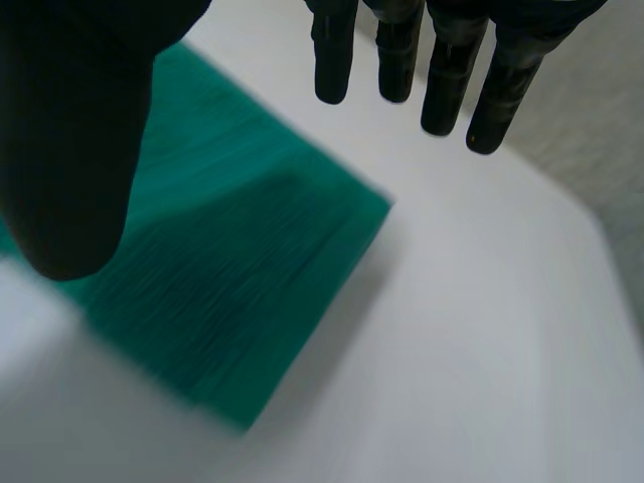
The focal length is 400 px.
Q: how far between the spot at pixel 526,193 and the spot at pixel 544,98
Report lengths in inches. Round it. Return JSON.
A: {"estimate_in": 6}
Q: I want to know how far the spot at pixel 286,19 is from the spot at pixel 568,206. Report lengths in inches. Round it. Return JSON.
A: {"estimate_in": 18}
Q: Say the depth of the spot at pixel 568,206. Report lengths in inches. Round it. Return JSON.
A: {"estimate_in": 22}
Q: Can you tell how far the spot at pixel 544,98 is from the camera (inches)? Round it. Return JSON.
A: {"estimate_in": 22}
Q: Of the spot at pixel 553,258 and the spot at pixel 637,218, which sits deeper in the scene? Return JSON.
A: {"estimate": "spot at pixel 637,218"}
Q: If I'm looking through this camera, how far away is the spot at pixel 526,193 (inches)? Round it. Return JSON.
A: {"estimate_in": 20}
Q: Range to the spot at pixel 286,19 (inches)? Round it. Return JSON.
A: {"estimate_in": 19}
